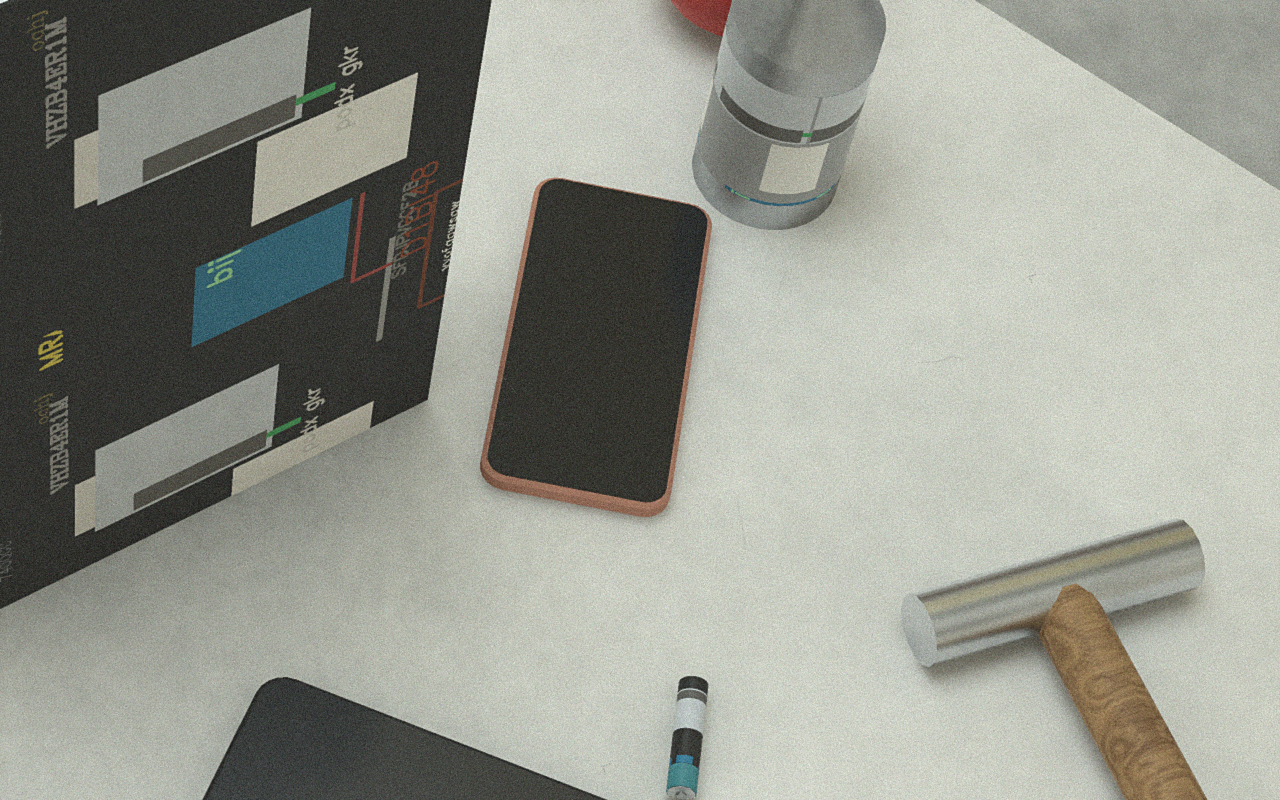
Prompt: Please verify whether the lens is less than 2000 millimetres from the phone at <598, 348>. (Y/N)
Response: Y

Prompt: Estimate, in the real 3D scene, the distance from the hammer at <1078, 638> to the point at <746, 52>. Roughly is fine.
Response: Roughly 247 millimetres

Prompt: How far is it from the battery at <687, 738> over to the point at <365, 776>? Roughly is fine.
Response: Roughly 111 millimetres

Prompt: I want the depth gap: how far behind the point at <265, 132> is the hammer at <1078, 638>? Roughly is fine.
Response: Roughly 151 millimetres

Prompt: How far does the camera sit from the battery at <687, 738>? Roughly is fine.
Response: Roughly 1059 millimetres

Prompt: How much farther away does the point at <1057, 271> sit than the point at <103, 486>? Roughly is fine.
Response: Roughly 177 millimetres

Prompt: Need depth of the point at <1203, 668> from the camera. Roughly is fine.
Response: Roughly 1120 millimetres

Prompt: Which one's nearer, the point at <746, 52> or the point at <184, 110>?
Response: The point at <184, 110>

